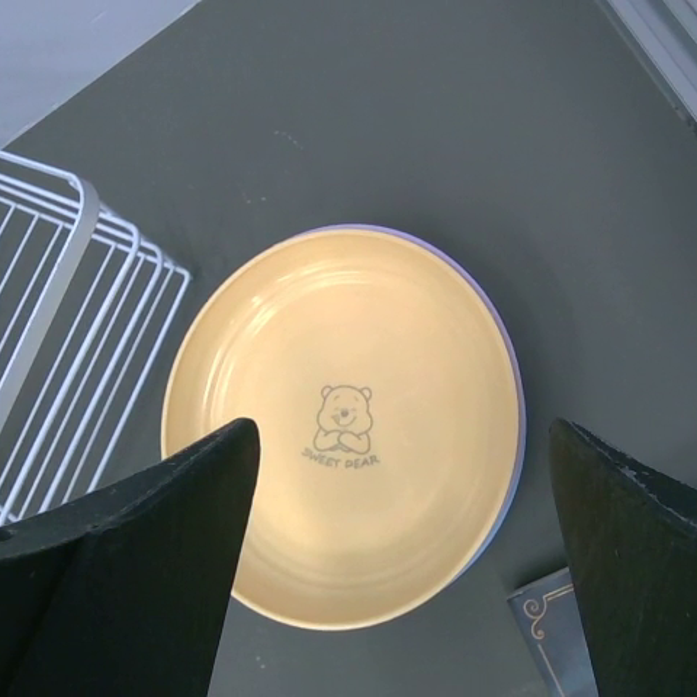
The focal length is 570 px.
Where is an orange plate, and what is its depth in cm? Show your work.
Position in the image: (363, 352)
Endpoints: (263, 252), (435, 593)
Size in pixels = √((435 − 263)² + (593 − 252)²) = 382 px
Physical size ≈ 19.6 cm
Distance = focal length × physical size ÷ size in pixels = 570 × 19.6 ÷ 382 = 29.2 cm
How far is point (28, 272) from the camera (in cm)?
43.8
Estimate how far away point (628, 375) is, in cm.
28.5
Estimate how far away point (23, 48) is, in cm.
42.8
